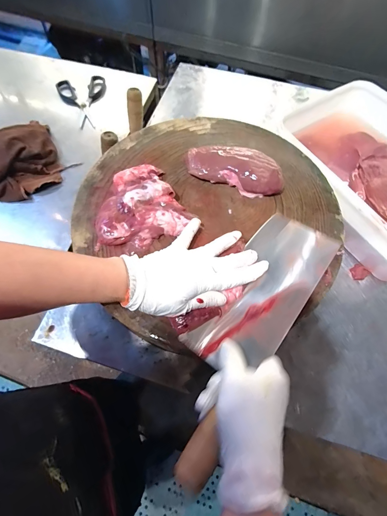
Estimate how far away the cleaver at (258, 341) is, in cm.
31.5
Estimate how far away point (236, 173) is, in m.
0.398
